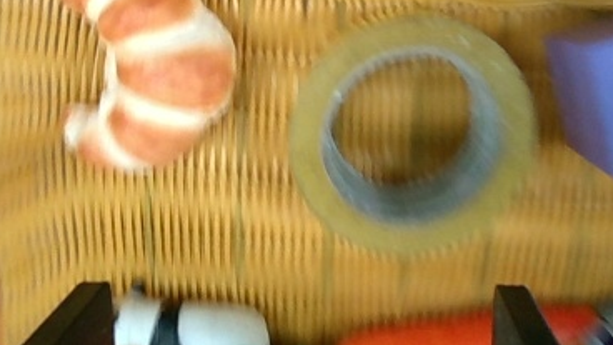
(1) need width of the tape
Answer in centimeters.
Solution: 11.0 cm
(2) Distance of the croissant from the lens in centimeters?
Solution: 28.2 cm
